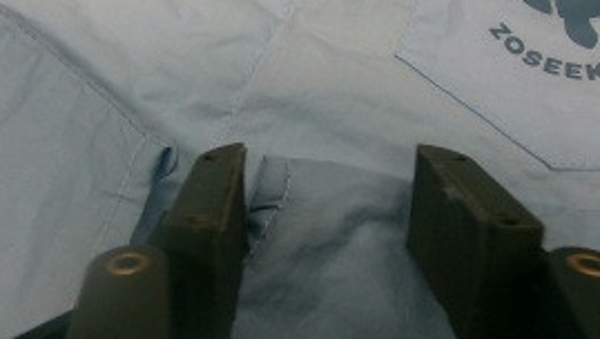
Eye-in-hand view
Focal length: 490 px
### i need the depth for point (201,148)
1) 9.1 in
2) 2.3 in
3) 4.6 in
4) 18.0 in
3

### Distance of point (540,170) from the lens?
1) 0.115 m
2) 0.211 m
1

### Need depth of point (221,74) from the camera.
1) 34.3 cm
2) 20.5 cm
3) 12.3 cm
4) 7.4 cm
3

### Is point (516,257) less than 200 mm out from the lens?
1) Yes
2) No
1

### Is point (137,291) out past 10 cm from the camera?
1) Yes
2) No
2

